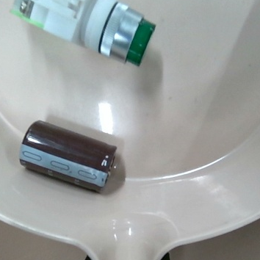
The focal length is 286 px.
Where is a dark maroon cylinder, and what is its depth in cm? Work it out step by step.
Position in the image: (68, 156)
Endpoints: (22, 140), (110, 171)
Apparent size = sqrt((110 - 22)**2 + (171 - 140)**2) = 93 px
True size ~ 7.6 cm
Depth = focal length * true size / apparent size = 286 * 7.6 / 93 = 23.4 cm
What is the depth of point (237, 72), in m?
0.253
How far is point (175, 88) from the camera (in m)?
0.258
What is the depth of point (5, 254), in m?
0.292
